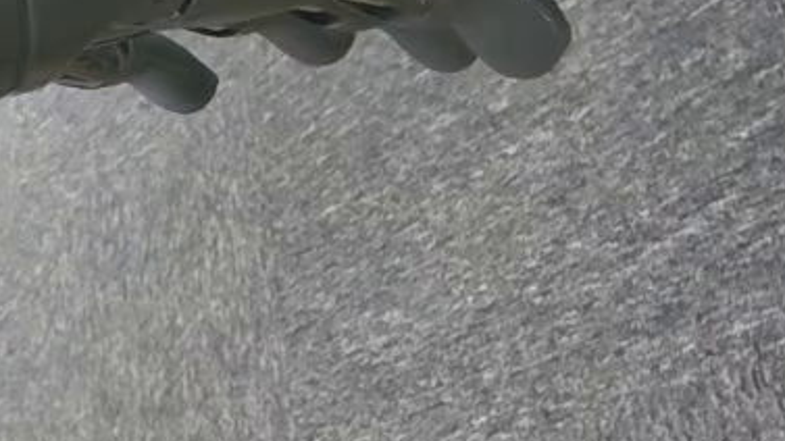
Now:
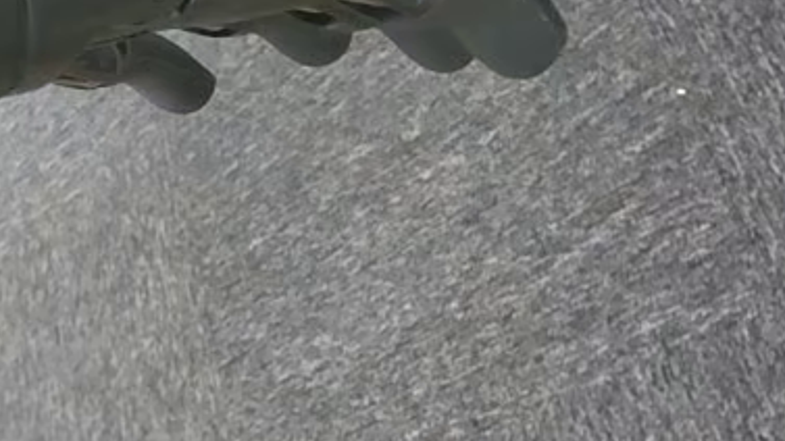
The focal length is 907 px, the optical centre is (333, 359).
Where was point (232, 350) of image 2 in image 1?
[299, 318]
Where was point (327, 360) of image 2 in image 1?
[396, 337]
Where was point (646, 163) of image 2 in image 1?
[752, 151]
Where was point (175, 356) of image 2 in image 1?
[241, 321]
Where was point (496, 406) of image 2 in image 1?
[570, 398]
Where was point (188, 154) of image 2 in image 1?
[266, 114]
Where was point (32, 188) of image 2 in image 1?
[108, 139]
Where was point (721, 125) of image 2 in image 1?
out of view
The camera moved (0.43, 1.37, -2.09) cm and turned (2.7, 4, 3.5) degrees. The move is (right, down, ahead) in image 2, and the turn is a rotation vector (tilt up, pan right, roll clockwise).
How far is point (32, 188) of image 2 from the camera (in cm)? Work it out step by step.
In image 1: (108, 139)
Lens distortion: small
With the camera's turn undone = (108, 139) rotated by (-2.7, -4, -3.5) degrees = (30, 196)
Parallax in y = 196 - 188 = 8 px, too small to triangulate
Depth ≈ 116.1 cm
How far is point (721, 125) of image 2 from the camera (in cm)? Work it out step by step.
In image 1: out of view, so can't triangulate
Depth ≈ 58.4 cm
